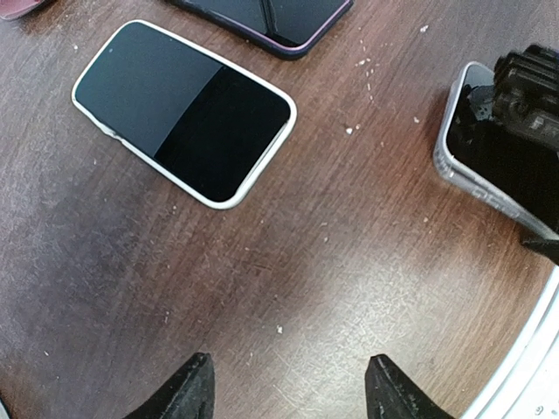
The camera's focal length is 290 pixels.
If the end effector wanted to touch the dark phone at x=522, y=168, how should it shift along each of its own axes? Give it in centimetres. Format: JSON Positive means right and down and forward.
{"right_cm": 14.3, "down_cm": -5.8, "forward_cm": 7.8}
